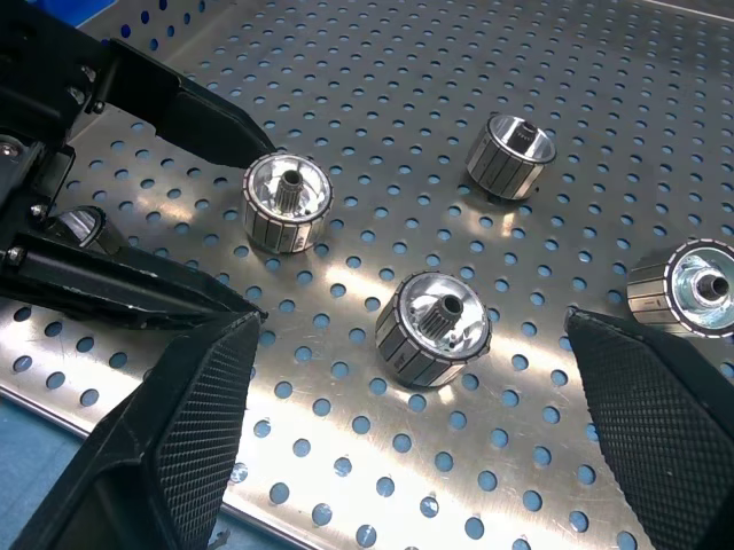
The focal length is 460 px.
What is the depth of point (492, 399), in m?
0.181
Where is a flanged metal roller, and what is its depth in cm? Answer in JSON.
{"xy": [434, 327], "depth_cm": 16.4}
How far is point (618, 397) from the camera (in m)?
0.083
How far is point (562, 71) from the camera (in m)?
0.311
